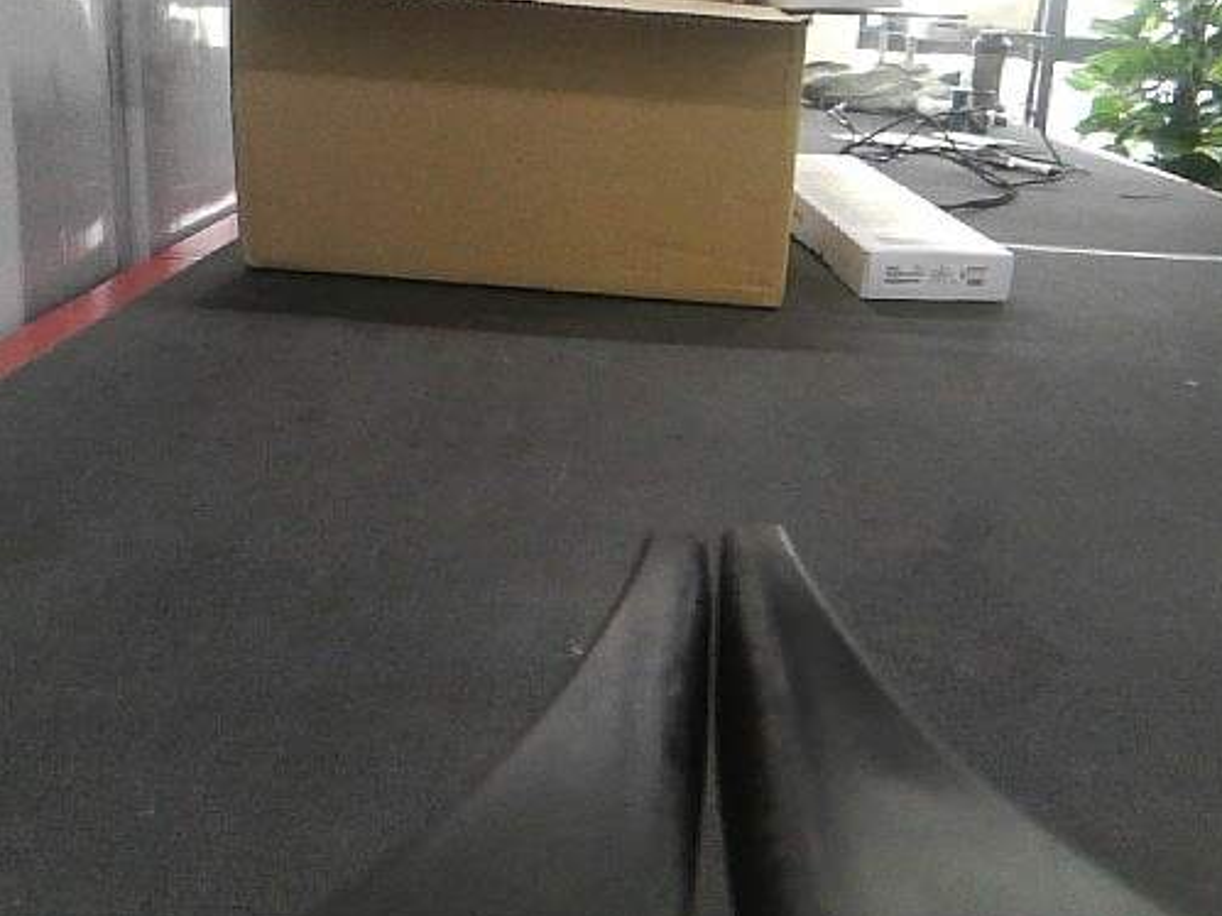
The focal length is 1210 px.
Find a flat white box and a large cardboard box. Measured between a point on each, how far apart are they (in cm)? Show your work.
Flat white box: pixel (902, 229), depth ≈ 114.4 cm
Large cardboard box: pixel (513, 143), depth ≈ 96.0 cm
Difference in the image plane ≈ 34.1 cm
Depth difference = 114.4 − 96.0 = 18.4 cm
Straight-line distance = √(difference in the image plane² + depth difference²) = √(34.1² + 18.4²) = 38.7 cm
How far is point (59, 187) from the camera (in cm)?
92.7
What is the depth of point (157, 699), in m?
0.428
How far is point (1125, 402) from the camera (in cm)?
83.8
